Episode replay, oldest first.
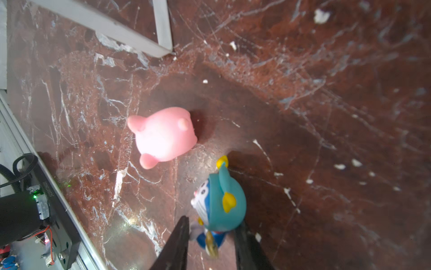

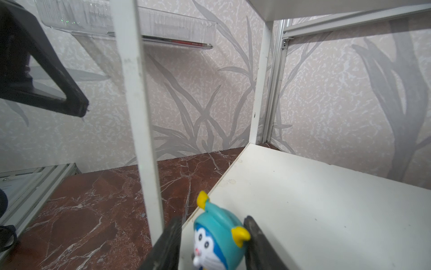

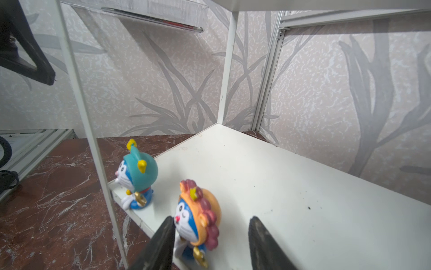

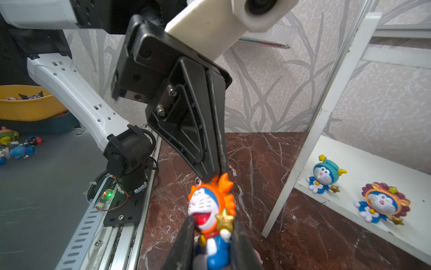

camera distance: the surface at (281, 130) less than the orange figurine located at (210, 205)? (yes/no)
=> no
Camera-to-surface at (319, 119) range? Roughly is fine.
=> I'd estimate 0.18 m.
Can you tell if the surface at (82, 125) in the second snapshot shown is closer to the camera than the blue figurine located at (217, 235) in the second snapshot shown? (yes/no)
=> no
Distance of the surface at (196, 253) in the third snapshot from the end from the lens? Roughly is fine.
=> That's 0.07 m.
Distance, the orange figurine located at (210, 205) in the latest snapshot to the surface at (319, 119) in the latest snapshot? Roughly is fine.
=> 0.17 m
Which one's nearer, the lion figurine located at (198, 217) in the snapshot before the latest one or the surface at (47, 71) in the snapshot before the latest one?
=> The lion figurine located at (198, 217) in the snapshot before the latest one sits closer.
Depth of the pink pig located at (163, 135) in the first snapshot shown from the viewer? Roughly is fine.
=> Roughly 0.09 m from the viewpoint.
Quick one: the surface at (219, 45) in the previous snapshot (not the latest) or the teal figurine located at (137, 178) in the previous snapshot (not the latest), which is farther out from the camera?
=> The surface at (219, 45) in the previous snapshot (not the latest).
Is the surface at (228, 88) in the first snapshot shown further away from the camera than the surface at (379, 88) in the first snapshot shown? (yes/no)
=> yes
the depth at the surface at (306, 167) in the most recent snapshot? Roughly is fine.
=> Somewhere near 0.26 m.
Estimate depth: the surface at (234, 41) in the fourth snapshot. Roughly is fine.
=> 0.13 m.
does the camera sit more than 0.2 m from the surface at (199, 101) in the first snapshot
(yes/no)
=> no
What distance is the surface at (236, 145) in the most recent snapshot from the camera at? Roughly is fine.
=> The surface at (236, 145) in the most recent snapshot sits about 0.59 m away.
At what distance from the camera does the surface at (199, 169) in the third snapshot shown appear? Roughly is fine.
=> 0.17 m.
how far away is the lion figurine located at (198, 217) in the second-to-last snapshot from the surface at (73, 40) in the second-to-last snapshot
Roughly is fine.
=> Approximately 0.61 m.
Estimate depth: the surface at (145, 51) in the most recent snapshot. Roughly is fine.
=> 0.10 m.
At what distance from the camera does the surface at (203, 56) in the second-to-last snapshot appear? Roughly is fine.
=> The camera is 0.55 m from the surface at (203, 56) in the second-to-last snapshot.
